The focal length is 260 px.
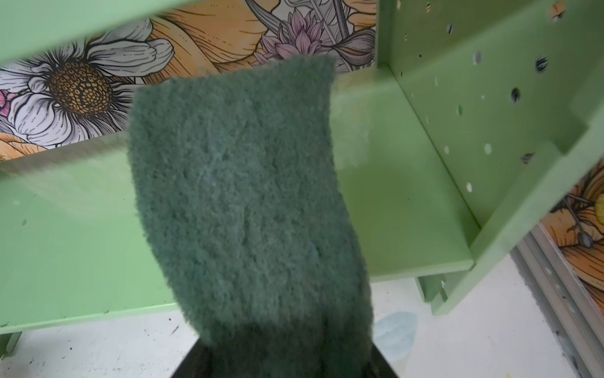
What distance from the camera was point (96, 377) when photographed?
0.260 meters

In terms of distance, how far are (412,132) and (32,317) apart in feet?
1.017

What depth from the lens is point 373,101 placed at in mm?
237

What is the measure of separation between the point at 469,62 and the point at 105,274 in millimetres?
264

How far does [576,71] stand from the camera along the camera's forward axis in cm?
9.1

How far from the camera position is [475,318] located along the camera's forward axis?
24.3cm

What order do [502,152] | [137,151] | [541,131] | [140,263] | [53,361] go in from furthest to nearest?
1. [53,361]
2. [140,263]
3. [502,152]
4. [541,131]
5. [137,151]

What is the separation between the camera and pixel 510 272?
25.9 cm

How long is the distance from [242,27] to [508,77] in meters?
0.312

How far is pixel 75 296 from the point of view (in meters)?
0.175

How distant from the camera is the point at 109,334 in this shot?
0.285m

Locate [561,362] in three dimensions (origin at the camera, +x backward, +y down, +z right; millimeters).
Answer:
(-219, 128, 204)

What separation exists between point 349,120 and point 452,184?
93 millimetres

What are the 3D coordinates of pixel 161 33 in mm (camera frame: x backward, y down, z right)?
(-327, -190, -186)

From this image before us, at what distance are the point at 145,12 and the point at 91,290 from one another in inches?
8.07

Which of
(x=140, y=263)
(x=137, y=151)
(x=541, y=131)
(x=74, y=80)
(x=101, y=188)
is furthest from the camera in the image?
(x=74, y=80)

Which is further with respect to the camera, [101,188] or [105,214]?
[101,188]

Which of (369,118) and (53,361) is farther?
(53,361)

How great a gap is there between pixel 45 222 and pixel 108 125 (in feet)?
0.848

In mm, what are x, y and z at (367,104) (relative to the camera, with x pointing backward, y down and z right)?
(-236, -69, 57)

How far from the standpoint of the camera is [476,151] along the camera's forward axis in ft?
0.486

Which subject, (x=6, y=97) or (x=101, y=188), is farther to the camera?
(x=6, y=97)

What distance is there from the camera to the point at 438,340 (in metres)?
0.237
